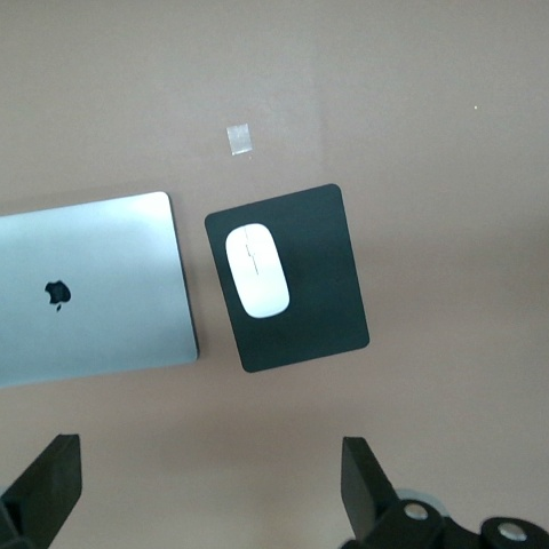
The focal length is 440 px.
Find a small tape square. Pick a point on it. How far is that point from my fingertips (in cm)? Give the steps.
Where the fingertips would meet: at (212, 447), depth ≈ 16.4 cm
Small tape square: at (240, 137), depth ≈ 50.1 cm
Forward = object depth − fingertip depth = 50.1 − 16.4 = 33.7 cm
Right of the fingertips ≈ 1.1 cm
Down from the fingertips ≈ -22.2 cm
Straight-line distance = √(forward² + right² + down²) = √(33.7² + 1.1² + (-22.2)²) = 40.4 cm
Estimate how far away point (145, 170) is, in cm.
51.1
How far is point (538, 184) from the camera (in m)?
0.505
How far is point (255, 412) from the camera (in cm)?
57.7
